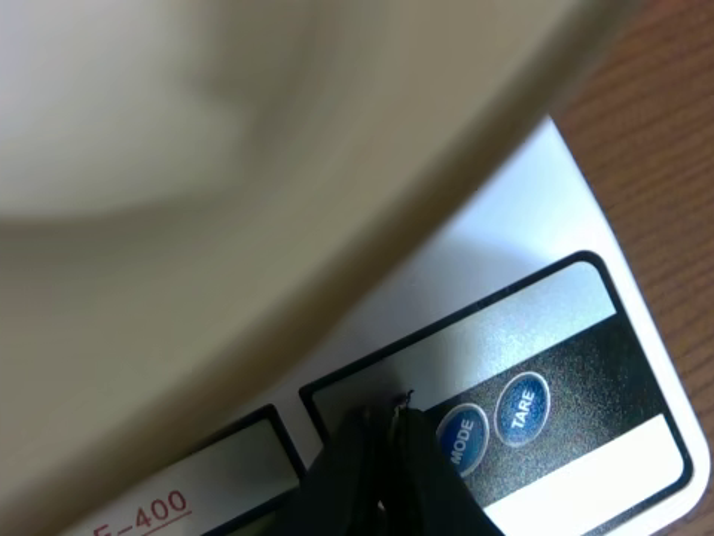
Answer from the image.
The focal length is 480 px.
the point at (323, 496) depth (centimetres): 6.3
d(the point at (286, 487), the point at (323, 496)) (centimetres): 3.7
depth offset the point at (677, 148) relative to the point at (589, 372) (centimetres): 2.5
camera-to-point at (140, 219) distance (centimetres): 11.3
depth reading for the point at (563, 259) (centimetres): 9.8
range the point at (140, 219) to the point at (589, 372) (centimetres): 10.4
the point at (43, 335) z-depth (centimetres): 10.5
